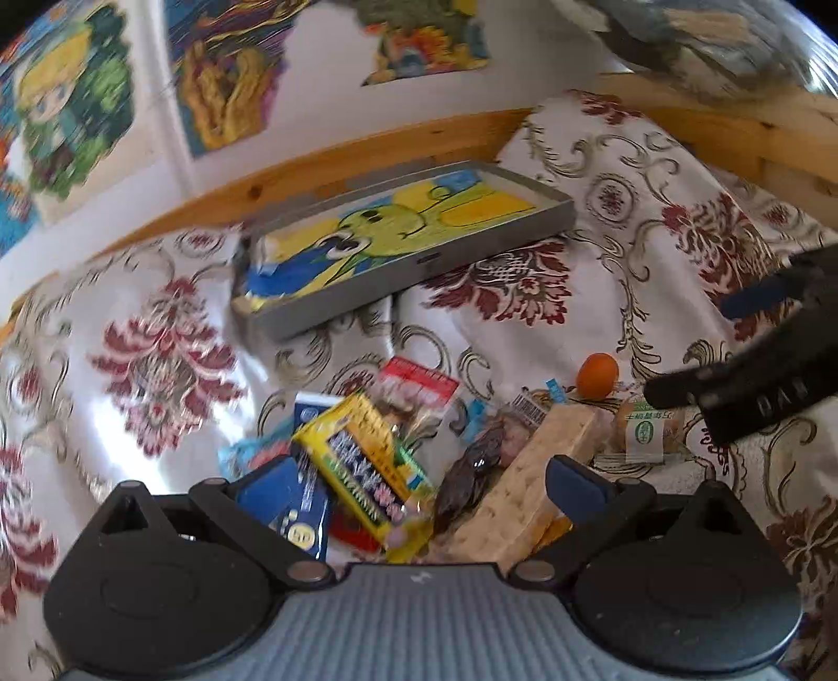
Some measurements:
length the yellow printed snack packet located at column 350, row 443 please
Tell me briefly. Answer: Roughly 0.106 m.
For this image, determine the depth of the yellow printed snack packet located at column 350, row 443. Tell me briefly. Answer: About 0.241 m.
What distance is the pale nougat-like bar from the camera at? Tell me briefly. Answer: Looks like 0.191 m.
